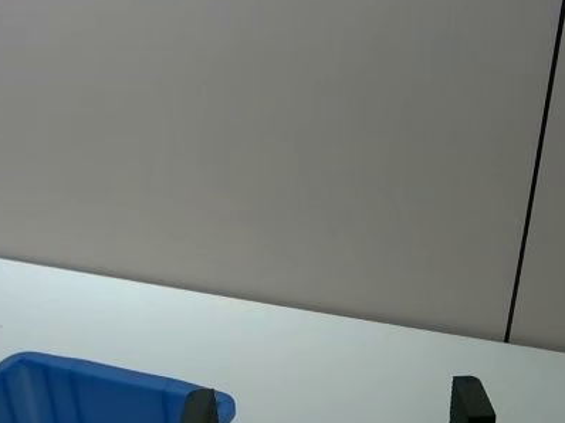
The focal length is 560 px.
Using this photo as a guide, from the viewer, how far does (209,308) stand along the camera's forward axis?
608 mm

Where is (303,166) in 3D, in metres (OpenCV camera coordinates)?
(0.021, -0.044, 0.565)

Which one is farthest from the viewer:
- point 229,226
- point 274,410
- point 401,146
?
point 229,226

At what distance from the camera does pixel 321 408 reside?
1.489 feet

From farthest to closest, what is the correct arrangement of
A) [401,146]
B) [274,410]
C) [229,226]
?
[229,226]
[401,146]
[274,410]

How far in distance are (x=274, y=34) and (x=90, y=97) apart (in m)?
0.215

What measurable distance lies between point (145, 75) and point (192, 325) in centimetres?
25.9

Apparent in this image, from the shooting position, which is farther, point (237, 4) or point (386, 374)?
point (237, 4)

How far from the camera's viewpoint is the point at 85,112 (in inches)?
24.55

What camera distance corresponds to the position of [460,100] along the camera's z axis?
495 millimetres

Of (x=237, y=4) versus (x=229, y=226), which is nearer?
(x=237, y=4)

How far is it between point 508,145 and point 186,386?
1.121 feet

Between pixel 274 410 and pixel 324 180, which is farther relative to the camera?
pixel 324 180

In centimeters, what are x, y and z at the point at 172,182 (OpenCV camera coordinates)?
(-11.8, -3.0, 61.9)

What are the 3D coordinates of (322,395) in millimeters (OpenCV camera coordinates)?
(35, 158, 469)

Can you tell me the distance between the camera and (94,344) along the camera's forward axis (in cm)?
54.7

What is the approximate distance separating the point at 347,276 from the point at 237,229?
12.9 centimetres

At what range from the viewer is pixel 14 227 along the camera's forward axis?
0.713 m

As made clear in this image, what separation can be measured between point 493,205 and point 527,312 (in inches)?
4.67

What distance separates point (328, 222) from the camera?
576mm

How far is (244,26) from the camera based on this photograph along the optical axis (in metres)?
0.547

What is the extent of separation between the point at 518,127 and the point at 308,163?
199mm

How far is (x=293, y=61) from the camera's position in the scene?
1.767 feet
